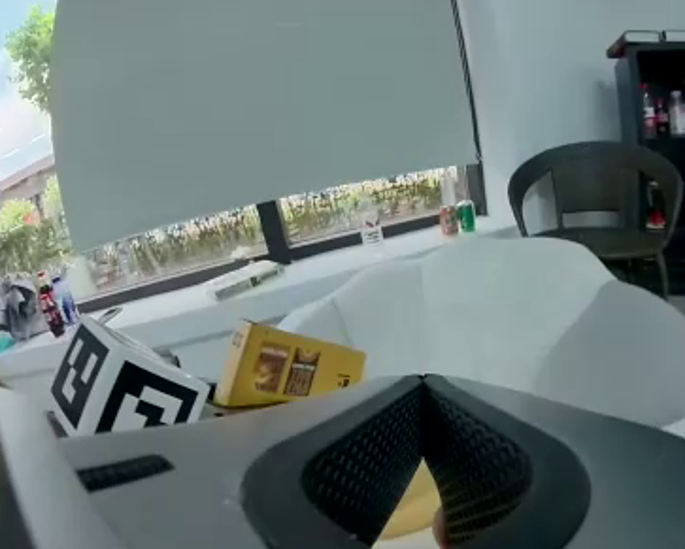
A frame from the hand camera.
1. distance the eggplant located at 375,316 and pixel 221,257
not found
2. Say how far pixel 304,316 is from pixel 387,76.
930 mm
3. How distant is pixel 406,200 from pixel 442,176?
214 mm
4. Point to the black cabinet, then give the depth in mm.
680,163, 552 mm
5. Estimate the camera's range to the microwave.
microwave not found
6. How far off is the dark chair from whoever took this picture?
712 mm
